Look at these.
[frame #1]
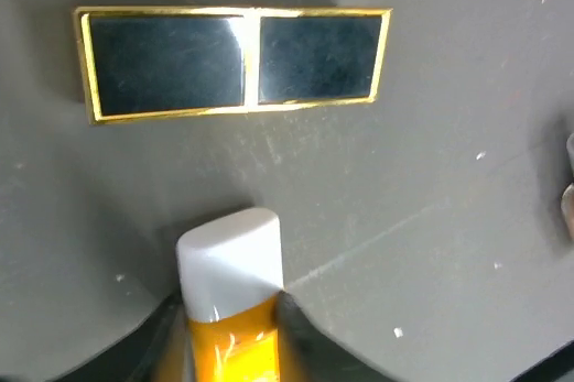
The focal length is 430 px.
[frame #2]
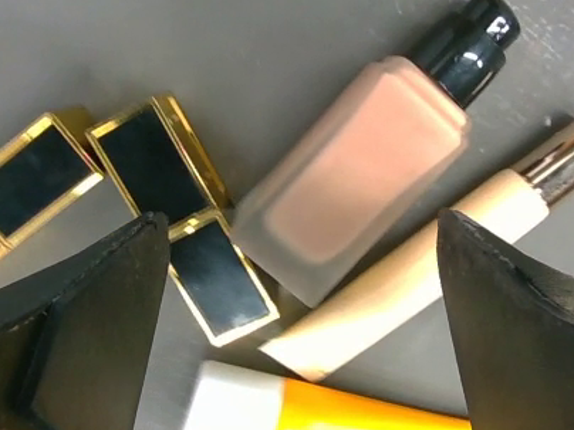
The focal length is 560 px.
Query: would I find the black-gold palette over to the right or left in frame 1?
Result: left
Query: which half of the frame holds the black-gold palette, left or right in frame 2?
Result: left
